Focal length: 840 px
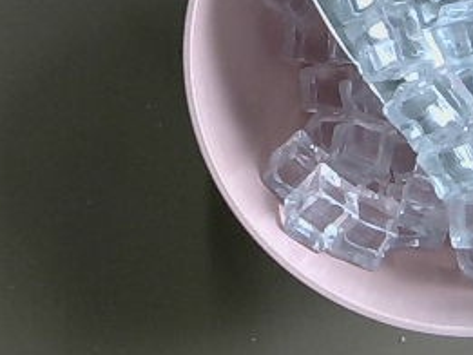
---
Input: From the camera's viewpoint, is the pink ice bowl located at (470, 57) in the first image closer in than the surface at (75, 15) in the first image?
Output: Yes.
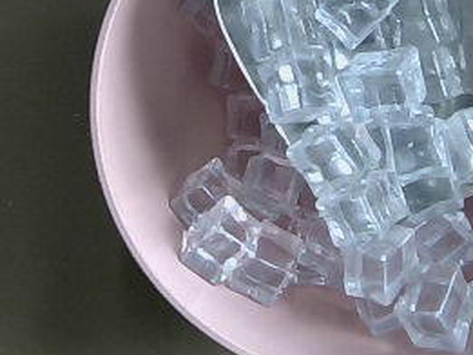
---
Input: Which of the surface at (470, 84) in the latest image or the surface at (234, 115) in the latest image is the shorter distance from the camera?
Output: The surface at (470, 84) in the latest image, I think.
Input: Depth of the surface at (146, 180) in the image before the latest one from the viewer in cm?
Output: It's about 39.9 centimeters away.
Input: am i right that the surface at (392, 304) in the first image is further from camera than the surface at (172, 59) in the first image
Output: No.
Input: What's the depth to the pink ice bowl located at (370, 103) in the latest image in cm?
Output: The depth is 29.3 centimeters.
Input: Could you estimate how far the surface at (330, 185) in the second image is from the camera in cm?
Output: About 30.3 centimeters.
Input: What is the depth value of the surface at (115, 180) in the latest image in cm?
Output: Close to 30.5 centimeters.
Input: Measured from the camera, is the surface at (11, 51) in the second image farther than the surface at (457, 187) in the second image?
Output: Yes.
